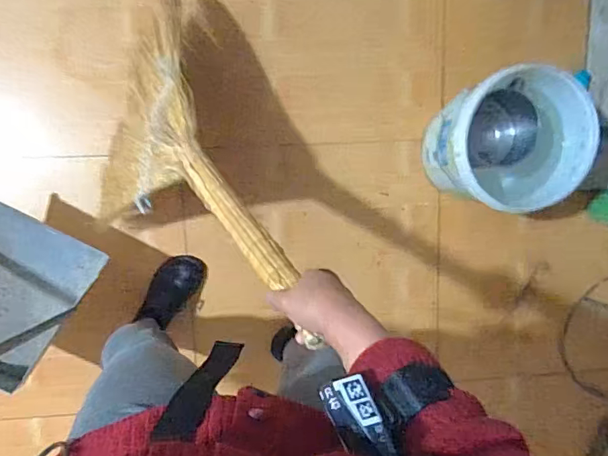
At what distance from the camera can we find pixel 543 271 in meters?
1.31

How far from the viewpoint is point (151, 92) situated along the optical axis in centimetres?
90.7

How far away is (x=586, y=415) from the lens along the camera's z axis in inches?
53.08

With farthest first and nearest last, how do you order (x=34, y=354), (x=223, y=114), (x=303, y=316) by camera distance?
(x=223, y=114) > (x=34, y=354) > (x=303, y=316)

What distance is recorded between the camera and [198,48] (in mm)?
1129

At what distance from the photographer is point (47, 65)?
1.15 m

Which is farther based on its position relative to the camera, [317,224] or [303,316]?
[317,224]

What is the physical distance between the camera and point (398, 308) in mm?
1266

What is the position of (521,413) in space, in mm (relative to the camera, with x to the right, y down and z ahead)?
(598, 515, 1348)

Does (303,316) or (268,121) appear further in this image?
(268,121)

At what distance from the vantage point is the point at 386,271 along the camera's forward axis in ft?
4.12

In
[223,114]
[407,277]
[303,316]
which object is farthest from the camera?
[407,277]

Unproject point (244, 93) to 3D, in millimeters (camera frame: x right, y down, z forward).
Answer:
(-133, -291, 1146)

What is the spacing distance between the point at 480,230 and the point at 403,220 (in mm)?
200

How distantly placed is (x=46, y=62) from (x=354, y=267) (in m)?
0.85

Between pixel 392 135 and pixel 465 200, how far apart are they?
0.24 meters

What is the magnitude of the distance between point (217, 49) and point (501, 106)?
1.999ft

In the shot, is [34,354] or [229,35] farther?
[229,35]

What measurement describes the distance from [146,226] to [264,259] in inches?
25.83

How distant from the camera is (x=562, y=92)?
1.04m

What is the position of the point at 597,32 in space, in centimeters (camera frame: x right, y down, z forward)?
(69.5, -45.4, 127.6)

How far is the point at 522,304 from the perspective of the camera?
131.4 centimetres

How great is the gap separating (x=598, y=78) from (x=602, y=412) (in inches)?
34.12
